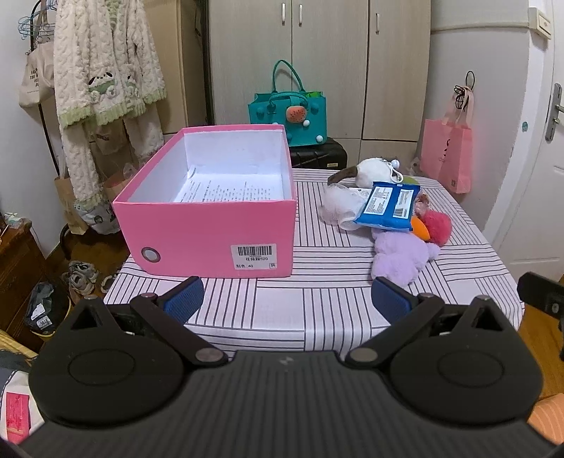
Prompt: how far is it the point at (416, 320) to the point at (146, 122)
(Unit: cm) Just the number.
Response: 132.3

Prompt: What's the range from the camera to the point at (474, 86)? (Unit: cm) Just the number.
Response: 74.7

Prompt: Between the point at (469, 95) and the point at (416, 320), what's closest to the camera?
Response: point at (416, 320)

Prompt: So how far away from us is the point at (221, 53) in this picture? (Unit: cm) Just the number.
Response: 93.8

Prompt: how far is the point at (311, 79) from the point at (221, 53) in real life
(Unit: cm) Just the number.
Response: 40.9

